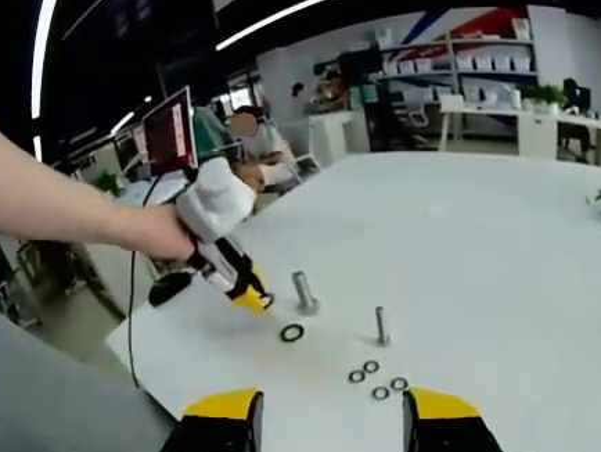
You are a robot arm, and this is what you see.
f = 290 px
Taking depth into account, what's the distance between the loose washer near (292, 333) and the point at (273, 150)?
approx 215.8 centimetres
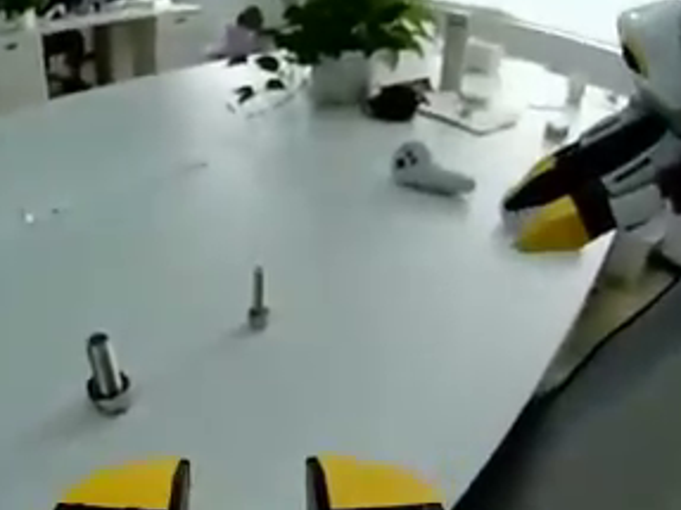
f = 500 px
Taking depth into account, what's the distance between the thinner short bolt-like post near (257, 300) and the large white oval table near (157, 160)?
approx 42.6 centimetres
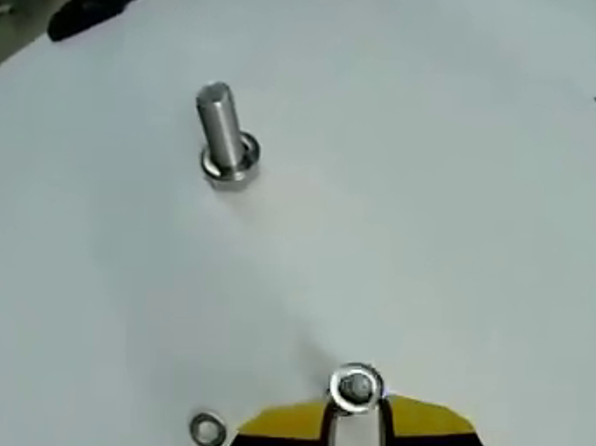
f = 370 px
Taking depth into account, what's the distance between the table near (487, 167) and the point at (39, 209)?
approx 31.8 centimetres
